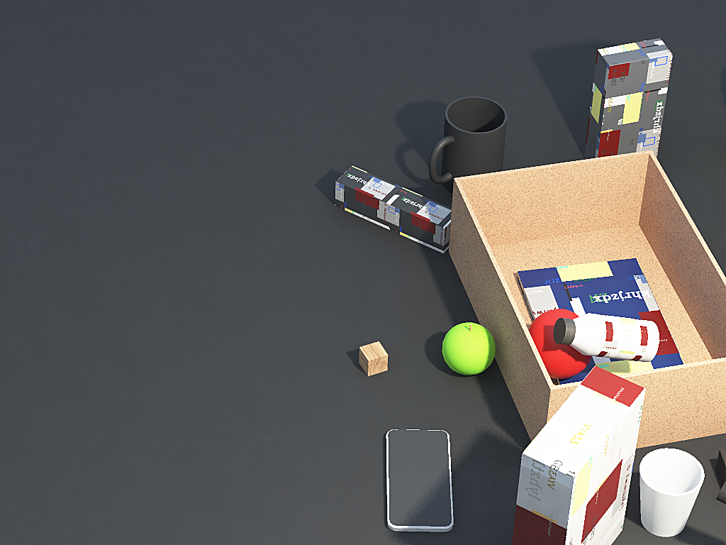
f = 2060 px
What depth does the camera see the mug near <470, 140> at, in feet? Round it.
9 feet
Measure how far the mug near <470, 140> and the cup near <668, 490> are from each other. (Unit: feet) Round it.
2 feet
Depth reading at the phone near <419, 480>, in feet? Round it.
8 feet
